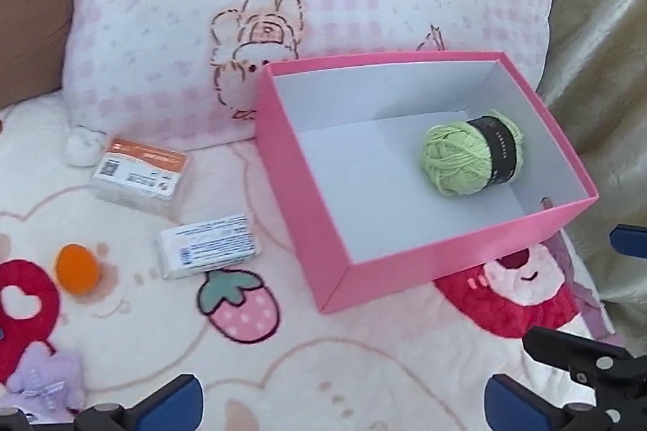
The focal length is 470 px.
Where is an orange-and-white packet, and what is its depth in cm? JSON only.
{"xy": [143, 178], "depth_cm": 38.4}
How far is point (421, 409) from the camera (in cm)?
39.4
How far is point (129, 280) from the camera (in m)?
0.38
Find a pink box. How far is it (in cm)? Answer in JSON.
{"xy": [329, 237], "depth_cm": 33.3}
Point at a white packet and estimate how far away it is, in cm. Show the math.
Position in the image: (208, 246)
Edge pixels: (159, 256), (252, 234)
Apparent size = √((252 − 159)² + (256 − 234)²) = 96 px
Real size ≈ 8.5 cm
Distance from the camera = focal length × real size ÷ apparent size = 470 × 8.5 ÷ 96 = 41.6 cm
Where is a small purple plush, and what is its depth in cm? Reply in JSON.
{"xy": [46, 380], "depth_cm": 29.5}
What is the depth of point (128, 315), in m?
0.37
